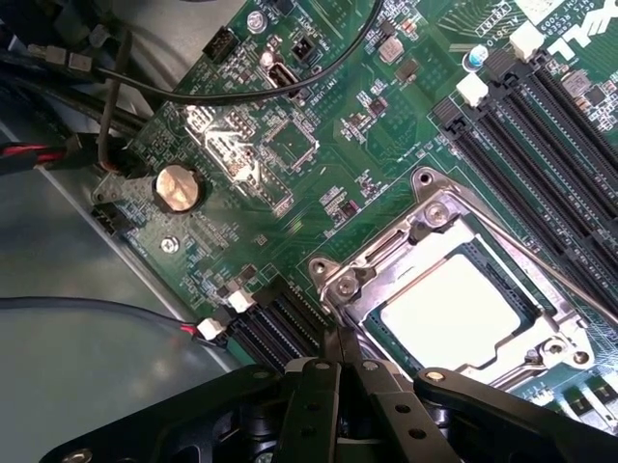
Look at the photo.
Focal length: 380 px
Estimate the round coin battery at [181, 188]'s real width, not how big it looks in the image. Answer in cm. ~2.1cm.
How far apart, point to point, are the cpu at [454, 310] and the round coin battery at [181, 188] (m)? ~0.123m.
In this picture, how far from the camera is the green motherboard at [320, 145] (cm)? ~15.2cm.
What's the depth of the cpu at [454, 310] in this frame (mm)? ~148mm.
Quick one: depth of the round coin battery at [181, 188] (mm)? ~162mm.
